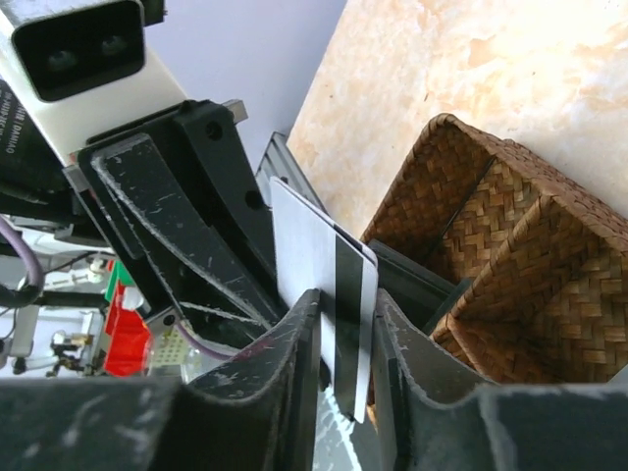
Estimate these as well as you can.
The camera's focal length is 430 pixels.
distance from fingertips to the woven basket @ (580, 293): 185 mm
range to the white credit card from gripper tips: 24 mm
